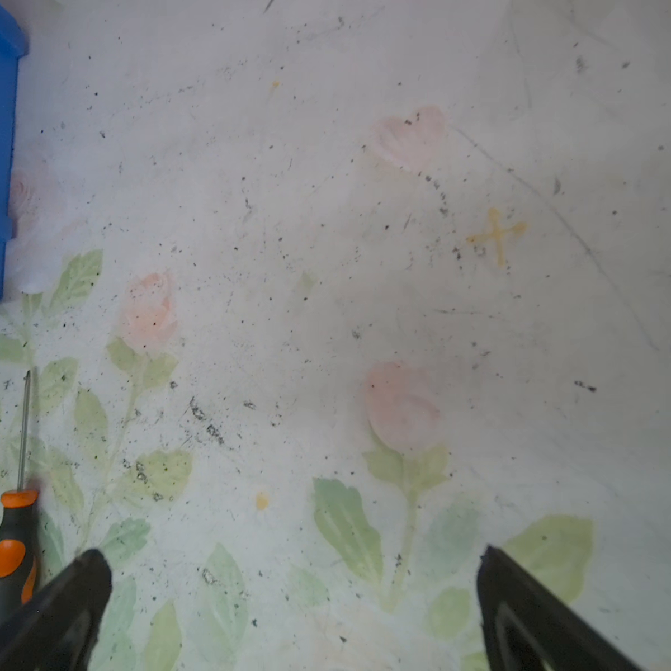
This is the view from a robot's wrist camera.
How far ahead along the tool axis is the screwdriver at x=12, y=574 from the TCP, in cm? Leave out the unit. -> 8.8
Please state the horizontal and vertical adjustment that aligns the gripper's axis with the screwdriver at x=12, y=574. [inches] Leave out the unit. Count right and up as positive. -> -6.6, -5.1
